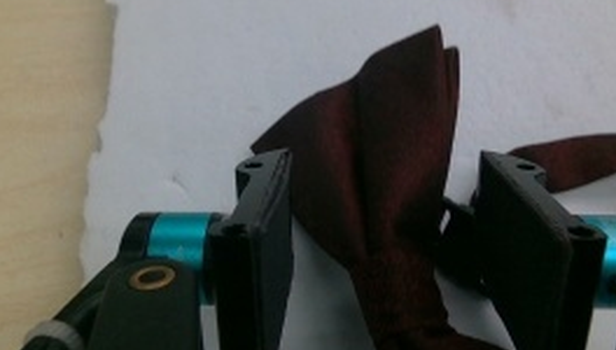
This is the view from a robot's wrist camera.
the spot at <159, 87> depth (from camera) - 16 cm.
the spot at <201, 12> distance from viewpoint - 18 cm.
far object the spot at <50, 243> vs the spot at <607, 43> - The spot at <607, 43>.
proximity winner the spot at <610, 164> vs the spot at <92, 101> - The spot at <610, 164>.
the spot at <610, 164> ↔ the spot at <607, 43> distance - 7 cm.
camera-to-spot at <360, 169> distance - 12 cm.
point-to-point distance the spot at <201, 12>–the spot at <50, 243> - 9 cm.
